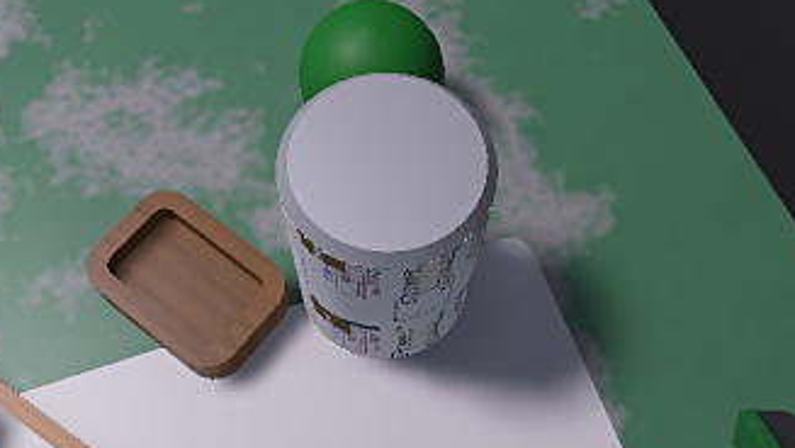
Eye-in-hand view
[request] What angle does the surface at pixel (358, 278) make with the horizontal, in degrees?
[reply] Approximately 90°
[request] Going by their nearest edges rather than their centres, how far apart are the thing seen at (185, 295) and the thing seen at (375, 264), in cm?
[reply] Approximately 0.6 centimeters
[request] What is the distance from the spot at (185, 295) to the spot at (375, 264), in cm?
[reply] Approximately 13.1 centimeters
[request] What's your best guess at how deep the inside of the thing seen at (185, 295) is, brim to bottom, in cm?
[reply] Approximately 1.0 centimeters
